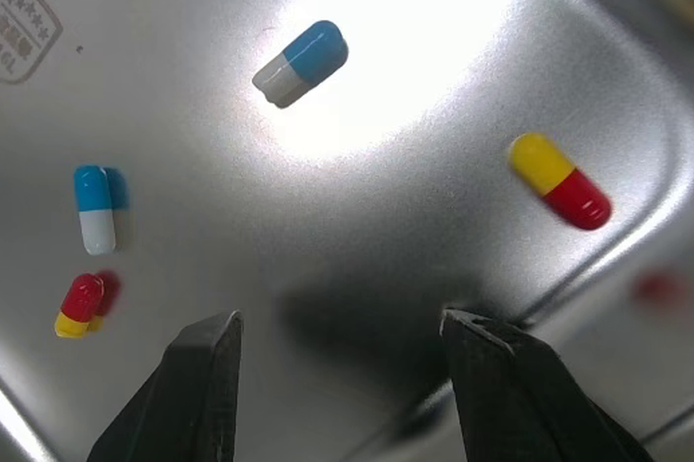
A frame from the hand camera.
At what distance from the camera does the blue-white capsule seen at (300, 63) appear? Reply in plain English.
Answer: Estimated at 101 millimetres.
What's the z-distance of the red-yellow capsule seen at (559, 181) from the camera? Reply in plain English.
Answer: It's 91 millimetres away.
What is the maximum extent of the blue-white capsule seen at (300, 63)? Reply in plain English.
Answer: It comes to about 19 millimetres.
